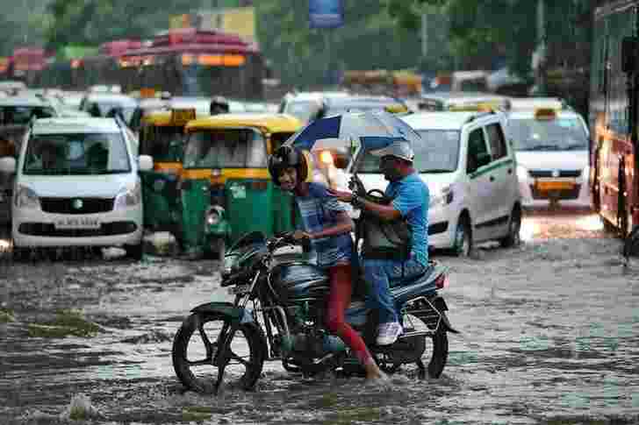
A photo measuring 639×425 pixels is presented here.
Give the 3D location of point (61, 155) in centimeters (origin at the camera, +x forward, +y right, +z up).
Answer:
(2212, -320, 71)

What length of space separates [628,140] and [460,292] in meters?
4.36

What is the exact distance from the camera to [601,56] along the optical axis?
2536cm

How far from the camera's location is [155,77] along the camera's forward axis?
55.3 meters

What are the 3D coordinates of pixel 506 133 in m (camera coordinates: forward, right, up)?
(22.66, 2.36, 1.00)

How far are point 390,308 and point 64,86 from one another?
226ft

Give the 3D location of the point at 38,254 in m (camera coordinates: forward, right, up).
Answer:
(22.59, -3.55, -0.53)

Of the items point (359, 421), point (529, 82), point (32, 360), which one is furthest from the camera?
point (529, 82)

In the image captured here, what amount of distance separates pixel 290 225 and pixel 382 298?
11.0 m

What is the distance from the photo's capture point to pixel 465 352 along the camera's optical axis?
41.7ft

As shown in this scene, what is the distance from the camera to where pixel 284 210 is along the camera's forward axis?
70.3 ft

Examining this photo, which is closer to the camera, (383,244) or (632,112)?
(383,244)

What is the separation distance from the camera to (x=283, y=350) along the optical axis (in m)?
10.7

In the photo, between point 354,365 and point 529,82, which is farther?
point 529,82

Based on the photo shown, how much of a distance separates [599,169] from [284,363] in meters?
15.0

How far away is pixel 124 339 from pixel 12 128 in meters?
14.0

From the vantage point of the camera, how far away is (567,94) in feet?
139

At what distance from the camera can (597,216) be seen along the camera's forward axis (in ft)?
91.1

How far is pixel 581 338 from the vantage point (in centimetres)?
1345

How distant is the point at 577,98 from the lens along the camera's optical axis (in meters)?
41.4

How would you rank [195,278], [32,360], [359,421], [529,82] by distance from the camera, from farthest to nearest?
[529,82], [195,278], [32,360], [359,421]

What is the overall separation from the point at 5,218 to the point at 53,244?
10.7 ft

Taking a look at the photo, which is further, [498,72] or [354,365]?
[498,72]
